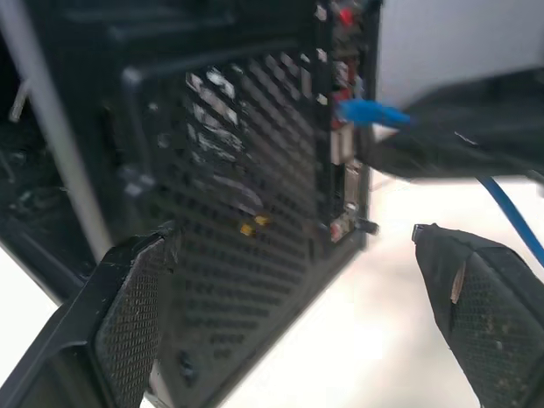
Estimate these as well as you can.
**In this photo, does the point at [180, 138] lie less than 0.3m from the point the shot was taken from? Write 1 for yes and 0 for no.**
1

**What is the depth value of the point at [206, 346] (m)?**
The camera is 0.16m from the point at [206, 346].

**How far apart are the point at [314, 305] and the point at [20, 184] in real space, point to point (m)?**
Somewhere around 0.30m.

**Find the distance between the point at [197, 243] and the camera. [m]**
0.14m, roughly.

**By how much does the camera's distance to the point at [20, 184] exceed its distance to the point at [180, 61] (m)?**
It's 0.21m farther away.

**what depth is the point at [299, 385] at
[m]**
I'd say 0.19m.

**Find the distance between the point at [314, 305] and the camera. [m]**
Around 0.23m.

